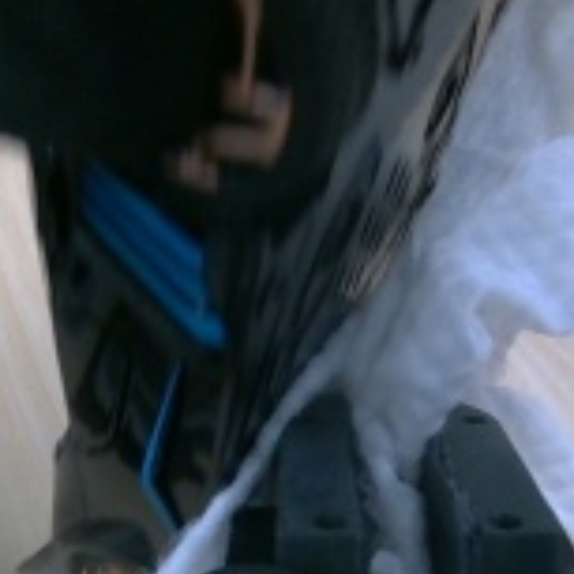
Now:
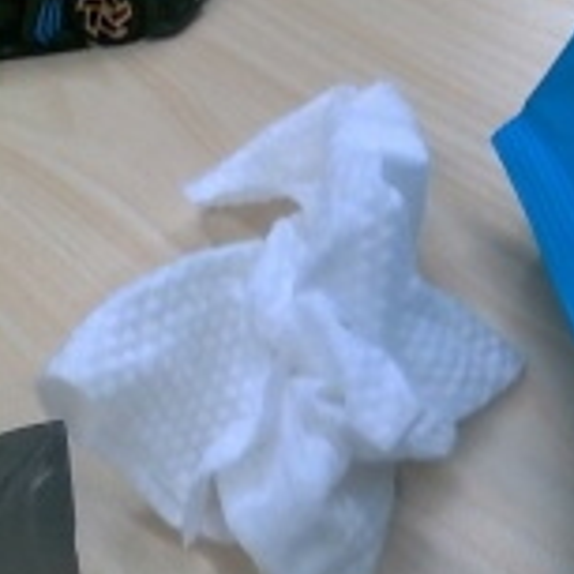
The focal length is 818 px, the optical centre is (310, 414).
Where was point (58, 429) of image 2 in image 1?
on the gripper
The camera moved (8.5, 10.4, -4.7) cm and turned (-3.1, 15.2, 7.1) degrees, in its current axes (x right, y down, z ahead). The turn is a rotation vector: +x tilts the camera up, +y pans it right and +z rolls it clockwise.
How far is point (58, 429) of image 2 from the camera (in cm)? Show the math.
Match in image 1: it moves with the camera, so can't triangulate
Depth by eye ≈ 9.2 cm
